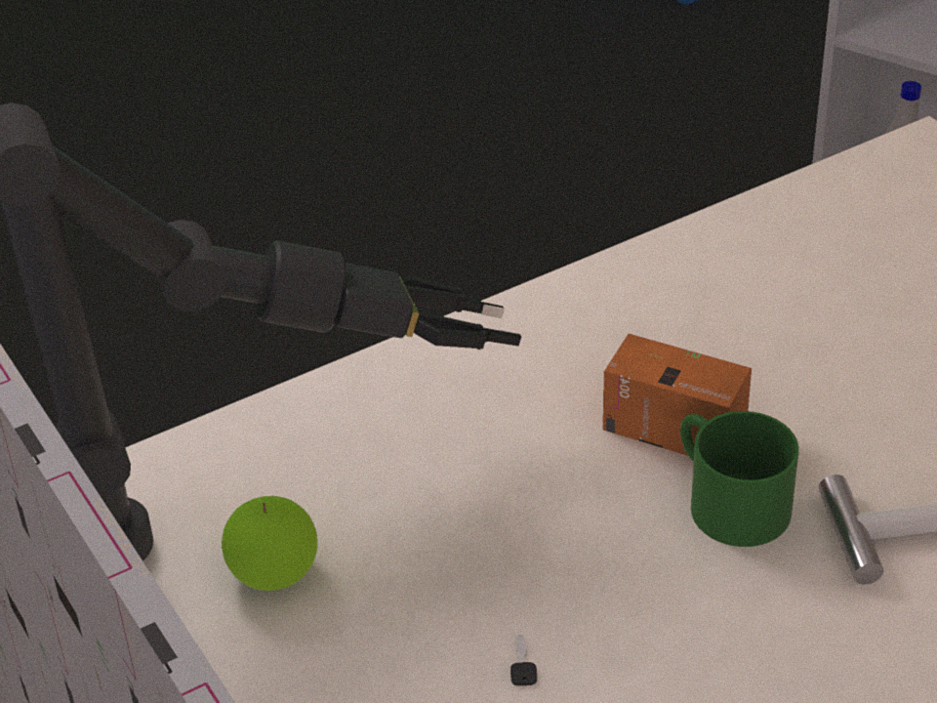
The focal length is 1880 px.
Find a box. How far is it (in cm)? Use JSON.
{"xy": [668, 391], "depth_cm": 172.1}
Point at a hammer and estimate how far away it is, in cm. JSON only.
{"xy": [869, 526], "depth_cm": 165.6}
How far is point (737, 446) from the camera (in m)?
1.713
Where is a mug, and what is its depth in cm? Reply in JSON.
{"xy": [746, 458], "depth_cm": 172.2}
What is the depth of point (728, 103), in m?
3.840
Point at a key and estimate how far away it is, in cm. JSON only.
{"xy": [522, 666], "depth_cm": 157.3}
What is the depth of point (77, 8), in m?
4.214
